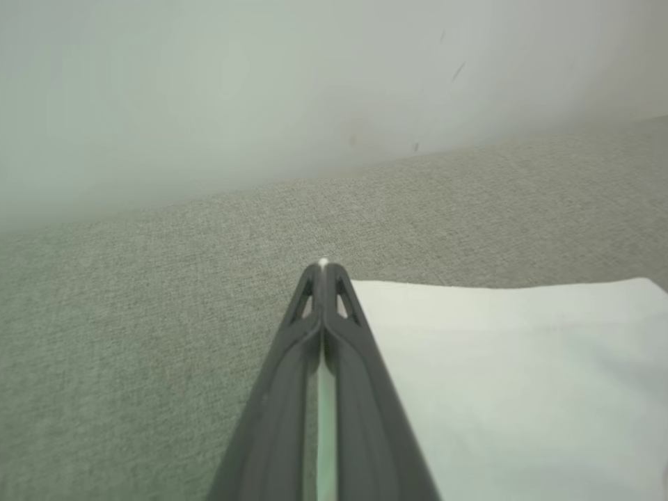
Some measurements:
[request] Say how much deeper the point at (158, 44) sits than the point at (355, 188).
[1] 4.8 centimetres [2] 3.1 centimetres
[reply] 2
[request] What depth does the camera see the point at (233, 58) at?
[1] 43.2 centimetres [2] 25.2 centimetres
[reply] 2
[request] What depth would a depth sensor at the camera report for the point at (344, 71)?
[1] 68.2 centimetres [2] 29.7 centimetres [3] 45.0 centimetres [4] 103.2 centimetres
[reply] 2
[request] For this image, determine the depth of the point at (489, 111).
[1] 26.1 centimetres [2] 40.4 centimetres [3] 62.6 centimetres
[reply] 2
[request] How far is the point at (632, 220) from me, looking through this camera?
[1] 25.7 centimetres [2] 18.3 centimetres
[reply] 2
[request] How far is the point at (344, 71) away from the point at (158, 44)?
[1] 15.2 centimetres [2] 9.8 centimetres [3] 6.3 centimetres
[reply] 1
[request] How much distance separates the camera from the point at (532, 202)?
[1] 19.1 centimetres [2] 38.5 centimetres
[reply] 1
